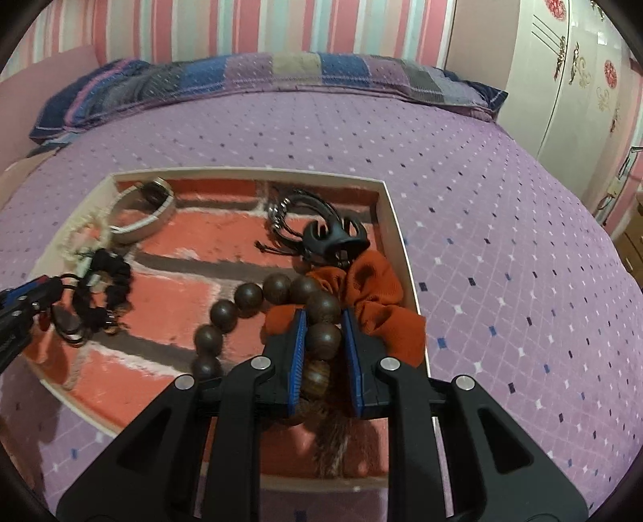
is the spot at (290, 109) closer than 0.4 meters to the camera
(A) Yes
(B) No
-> B
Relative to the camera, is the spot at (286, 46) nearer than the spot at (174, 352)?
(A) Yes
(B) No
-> B
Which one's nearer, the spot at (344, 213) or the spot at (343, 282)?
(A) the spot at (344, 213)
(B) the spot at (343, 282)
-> B
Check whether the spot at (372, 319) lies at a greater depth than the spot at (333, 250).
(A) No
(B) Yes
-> A
